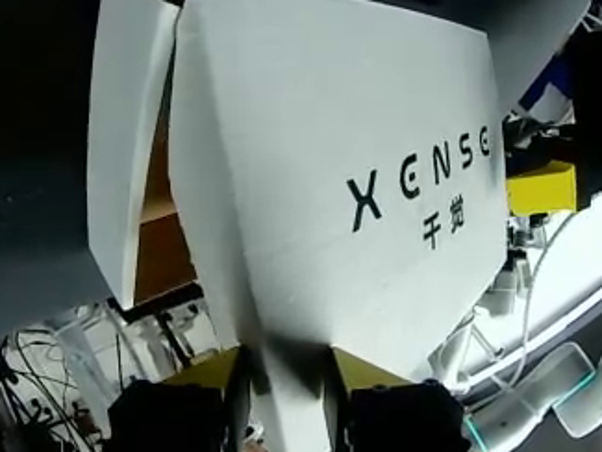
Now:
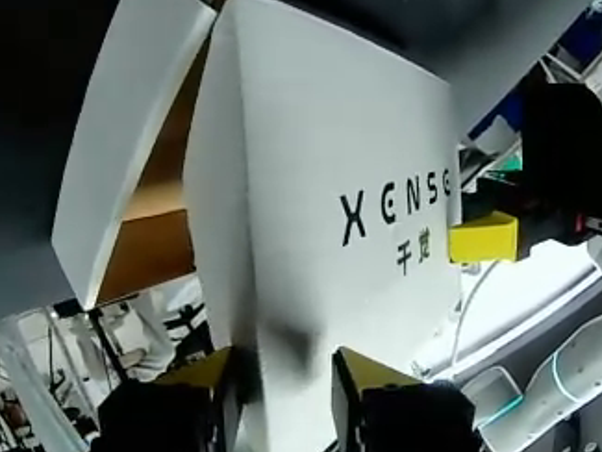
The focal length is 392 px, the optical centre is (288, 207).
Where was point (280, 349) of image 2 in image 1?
moved
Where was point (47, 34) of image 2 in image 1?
[41, 22]
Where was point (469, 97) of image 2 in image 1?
[516, 58]
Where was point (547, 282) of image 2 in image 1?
out of view
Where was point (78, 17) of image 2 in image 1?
[71, 0]
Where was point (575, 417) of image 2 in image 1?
out of view
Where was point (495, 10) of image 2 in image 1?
out of view
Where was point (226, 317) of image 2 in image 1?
moved
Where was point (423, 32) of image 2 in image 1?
out of view
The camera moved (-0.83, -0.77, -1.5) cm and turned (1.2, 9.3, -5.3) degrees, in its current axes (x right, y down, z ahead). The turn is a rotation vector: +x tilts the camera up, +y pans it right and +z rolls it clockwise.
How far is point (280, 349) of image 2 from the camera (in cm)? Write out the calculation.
In image 1: it moved, so can't triangulate
Depth ≈ 11.6 cm
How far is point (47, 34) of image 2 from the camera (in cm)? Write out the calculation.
In image 1: (41, 22)
Lens distortion: too large to triangulate
Depth ≈ 9.1 cm
